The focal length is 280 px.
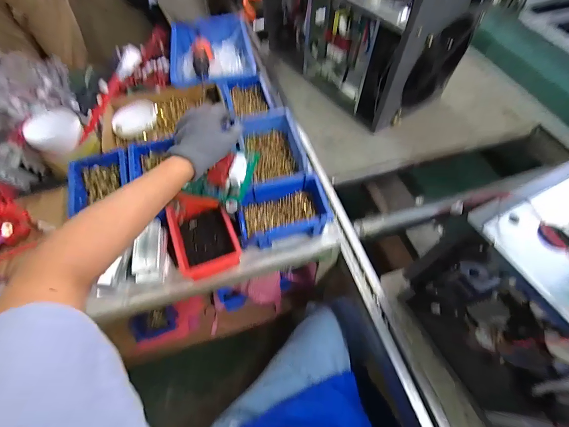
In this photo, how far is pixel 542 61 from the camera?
3.359 ft

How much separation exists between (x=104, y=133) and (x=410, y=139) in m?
0.700

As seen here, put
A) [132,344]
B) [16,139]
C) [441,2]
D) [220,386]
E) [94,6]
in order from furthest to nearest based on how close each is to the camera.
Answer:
[94,6], [220,386], [132,344], [16,139], [441,2]

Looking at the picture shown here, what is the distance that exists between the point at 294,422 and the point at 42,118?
724 mm

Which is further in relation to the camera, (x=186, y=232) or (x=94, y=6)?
(x=94, y=6)

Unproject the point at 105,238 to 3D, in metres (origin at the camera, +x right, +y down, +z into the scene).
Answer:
(-0.197, 0.028, 0.304)

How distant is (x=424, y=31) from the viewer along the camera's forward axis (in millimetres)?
507

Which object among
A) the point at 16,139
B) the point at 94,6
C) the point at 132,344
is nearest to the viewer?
the point at 16,139

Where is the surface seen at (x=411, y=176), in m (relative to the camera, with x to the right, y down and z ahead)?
(0.707, -0.203, 1.530)

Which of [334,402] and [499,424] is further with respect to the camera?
[334,402]

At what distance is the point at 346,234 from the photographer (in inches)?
21.98

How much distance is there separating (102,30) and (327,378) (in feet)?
6.007

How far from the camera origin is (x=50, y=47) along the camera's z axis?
1.201 meters

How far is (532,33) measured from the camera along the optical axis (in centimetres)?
102.7

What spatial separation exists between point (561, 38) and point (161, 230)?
1.439 meters

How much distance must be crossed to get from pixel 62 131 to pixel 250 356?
977 mm

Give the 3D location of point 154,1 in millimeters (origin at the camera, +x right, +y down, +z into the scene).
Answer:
(-483, -787, 1020)

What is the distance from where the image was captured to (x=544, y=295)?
0.244 m

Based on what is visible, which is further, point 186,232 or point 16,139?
point 16,139

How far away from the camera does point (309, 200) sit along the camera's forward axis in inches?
20.35

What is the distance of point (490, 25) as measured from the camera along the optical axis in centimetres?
109.3

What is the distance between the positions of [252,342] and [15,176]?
3.012 feet

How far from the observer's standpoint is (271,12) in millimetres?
813
